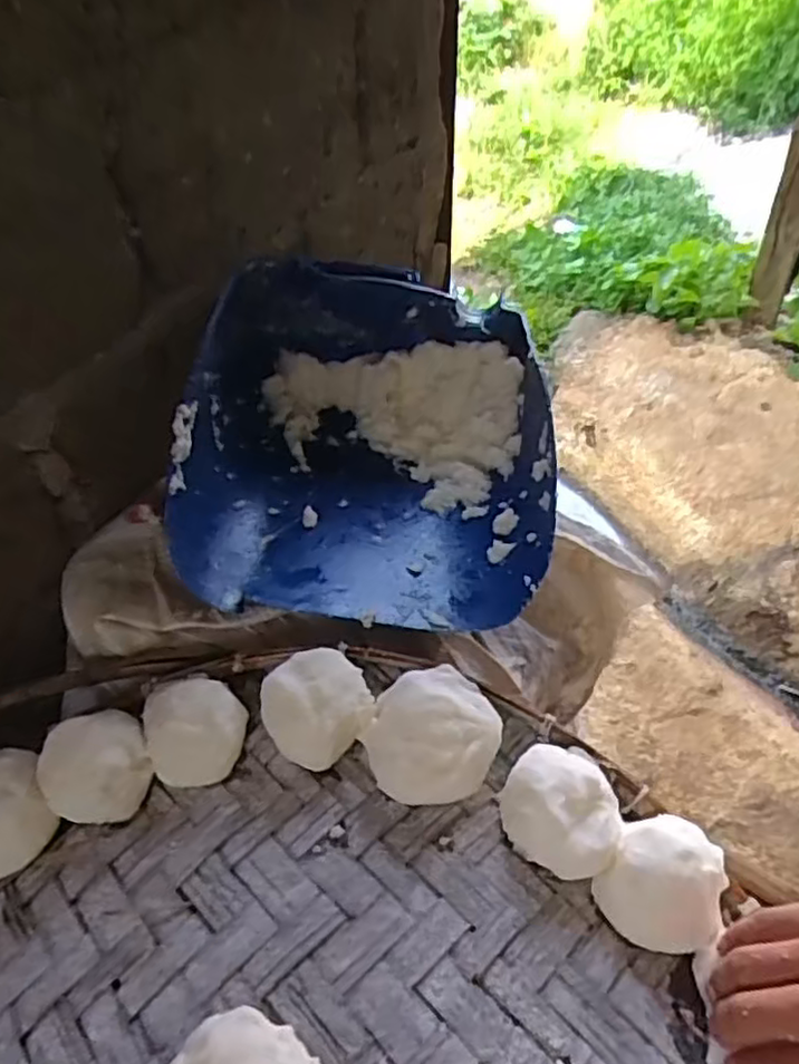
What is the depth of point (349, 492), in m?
0.580
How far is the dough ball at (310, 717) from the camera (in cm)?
52.9
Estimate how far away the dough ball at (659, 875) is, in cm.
44.9
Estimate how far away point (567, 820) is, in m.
0.453
